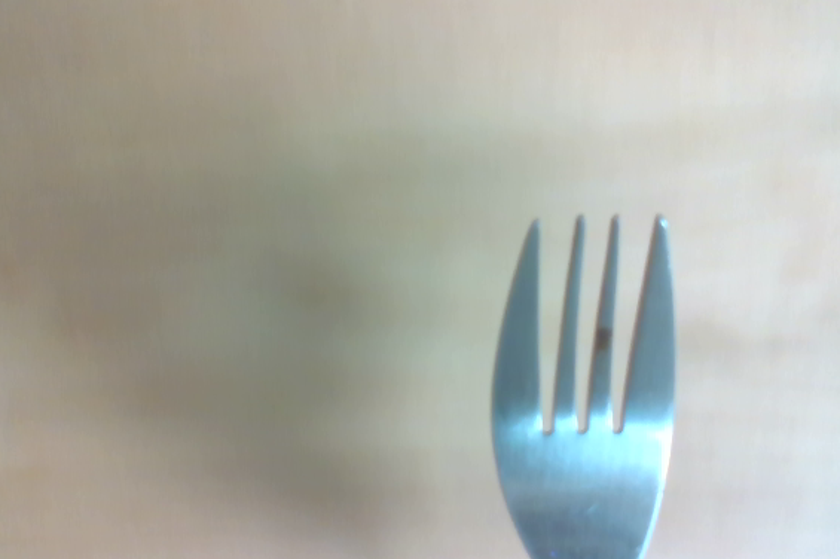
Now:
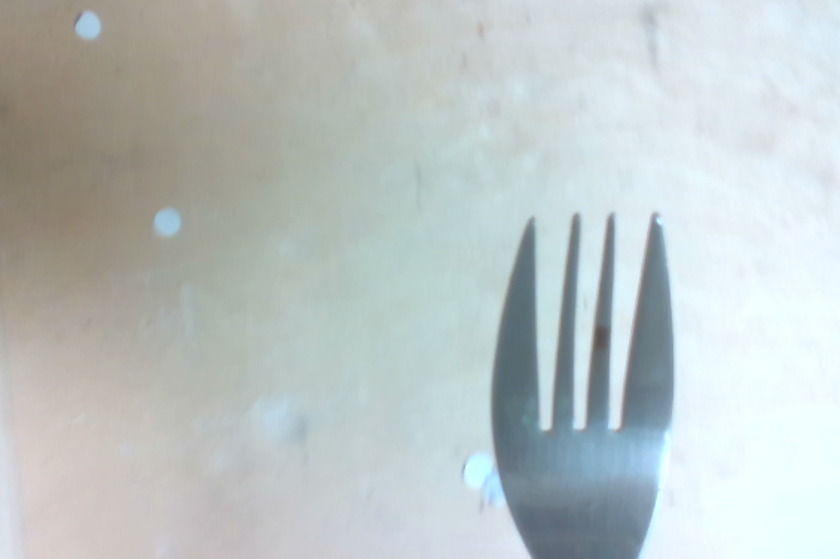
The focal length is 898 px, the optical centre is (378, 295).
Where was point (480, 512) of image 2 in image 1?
out of view
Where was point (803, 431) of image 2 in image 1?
out of view
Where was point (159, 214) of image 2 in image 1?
out of view
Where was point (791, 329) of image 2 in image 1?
out of view
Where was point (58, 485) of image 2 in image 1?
out of view
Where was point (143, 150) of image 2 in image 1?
out of view
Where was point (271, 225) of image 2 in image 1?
out of view
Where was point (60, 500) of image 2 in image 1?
out of view
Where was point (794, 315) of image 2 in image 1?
out of view
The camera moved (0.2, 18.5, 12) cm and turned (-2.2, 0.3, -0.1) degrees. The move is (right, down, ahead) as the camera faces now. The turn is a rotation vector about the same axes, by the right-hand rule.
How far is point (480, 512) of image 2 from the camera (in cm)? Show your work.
Match in image 1: out of view, so can't triangulate
Estimated depth ~ 25.8 cm
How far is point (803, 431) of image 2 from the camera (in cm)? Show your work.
Match in image 1: out of view, so can't triangulate
Estimated depth ~ 25.6 cm
